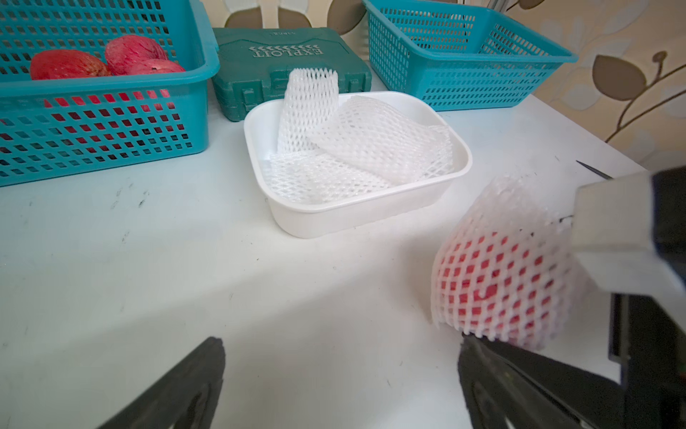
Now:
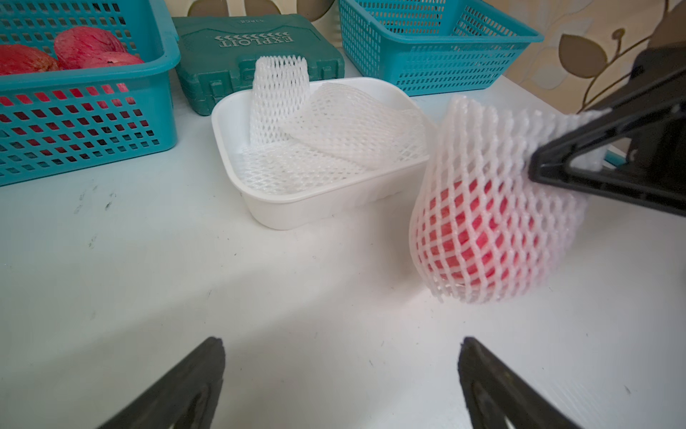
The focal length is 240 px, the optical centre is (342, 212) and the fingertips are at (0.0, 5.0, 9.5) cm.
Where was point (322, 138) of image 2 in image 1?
[348, 149]
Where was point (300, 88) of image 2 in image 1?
[330, 100]
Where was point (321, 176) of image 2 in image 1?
[346, 187]
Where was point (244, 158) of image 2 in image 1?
[271, 165]
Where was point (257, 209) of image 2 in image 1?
[282, 216]
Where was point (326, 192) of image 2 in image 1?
[351, 204]
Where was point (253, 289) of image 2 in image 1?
[272, 295]
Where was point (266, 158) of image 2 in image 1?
[292, 167]
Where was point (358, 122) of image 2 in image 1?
[386, 136]
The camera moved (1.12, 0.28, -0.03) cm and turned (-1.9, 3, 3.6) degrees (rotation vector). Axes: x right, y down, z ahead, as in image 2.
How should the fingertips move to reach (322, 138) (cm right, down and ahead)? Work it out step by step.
In image 1: (348, 149)
Lens distortion: small
Without the rotation = (348, 149) rotated by (1.9, -3, -3.6) degrees = (331, 141)
Shift in x = 331 - 322 = 9 px, too small to triangulate
Estimated depth ~ 26.4 cm
Right of the camera ~ -2.2 cm
Down from the camera ~ -7.7 cm
From the fingertips = (right, down, depth) - fingertips = (-2.2, -7.7, 26.4) - (0.0, 5.0, 9.5) = (-2.2, -12.7, 16.9) cm
Between the fingers? no
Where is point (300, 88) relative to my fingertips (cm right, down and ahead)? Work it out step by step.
In image 1: (330, 100)
Lens distortion: small
Without the rotation = (330, 100) rotated by (1.9, -3, -3.6) degrees = (310, 91)
Shift in x = 310 - 300 = 10 px
Pixels from centre = 310 - 342 = -32 px
Depth = (focal length * move right - pixels from centre * move ahead) / shift = (240 * 1.12 - (-32) * (-0.03)) / 10 = (268.8 - 0.96) / 10 = 267.84 / 10 = 26.8 cm
Right of the camera ~ -4.6 cm
Down from the camera ~ -13.1 cm
From the fingertips = (right, down, depth) - fingertips = (-4.6, -13.1, 26.8) - (0.0, 5.0, 9.5) = (-4.6, -18.1, 17.3) cm
Between the fingers? no
